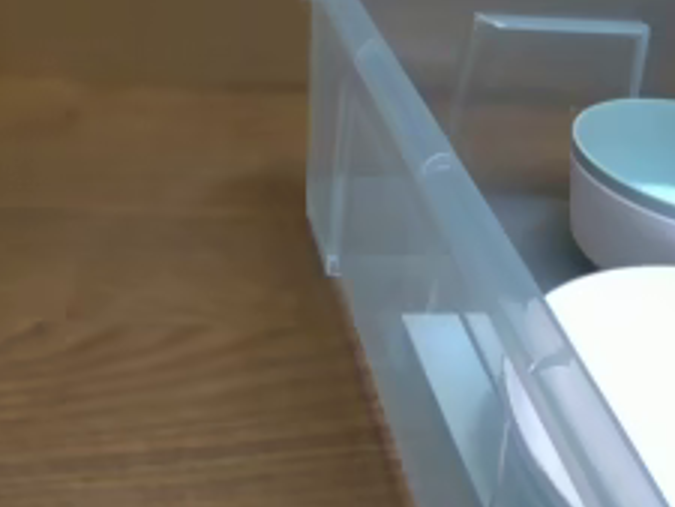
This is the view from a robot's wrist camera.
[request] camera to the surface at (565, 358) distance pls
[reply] approx. 190 mm
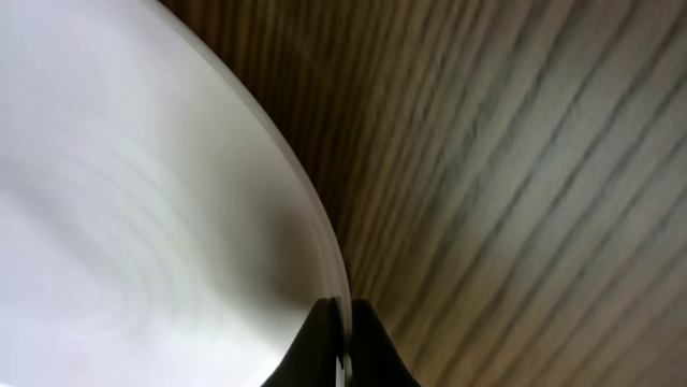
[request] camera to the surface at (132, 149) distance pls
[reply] approx. 89 mm
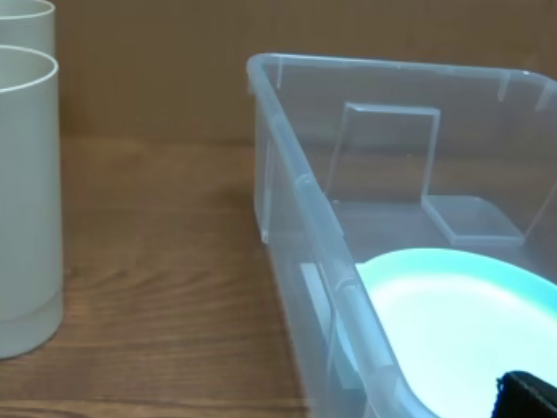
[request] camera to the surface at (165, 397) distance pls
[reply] approx. 294 mm
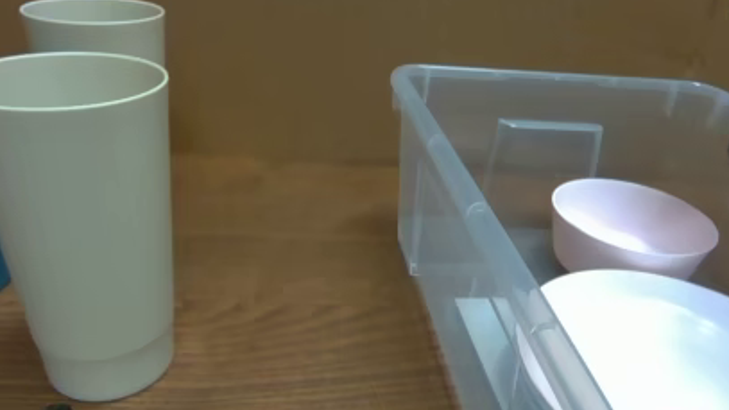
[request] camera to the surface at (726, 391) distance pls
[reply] approx. 320 mm
